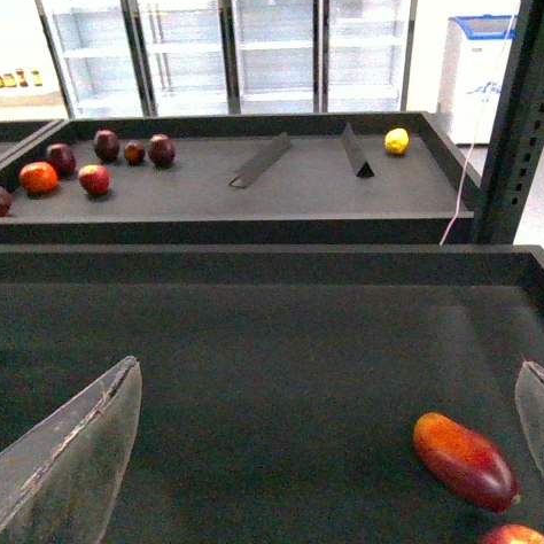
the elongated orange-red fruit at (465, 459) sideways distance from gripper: right: 17.3cm
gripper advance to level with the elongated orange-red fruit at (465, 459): 23.7cm
